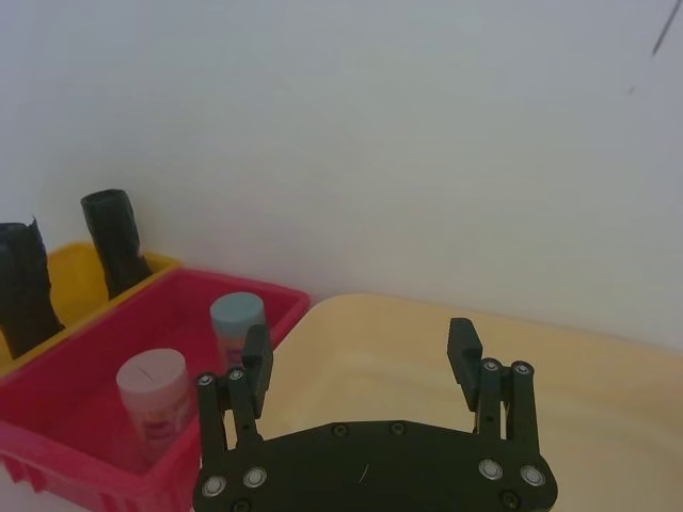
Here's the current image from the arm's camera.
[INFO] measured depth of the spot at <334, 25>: 33.6 cm
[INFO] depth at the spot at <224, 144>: 42.8 cm
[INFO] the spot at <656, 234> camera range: 31.4 cm
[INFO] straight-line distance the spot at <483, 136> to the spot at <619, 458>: 27.3 cm
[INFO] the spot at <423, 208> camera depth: 37.6 cm
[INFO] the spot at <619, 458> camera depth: 32.4 cm
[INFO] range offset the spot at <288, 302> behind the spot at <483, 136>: 11.3 cm
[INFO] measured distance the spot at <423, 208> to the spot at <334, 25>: 16.9 cm
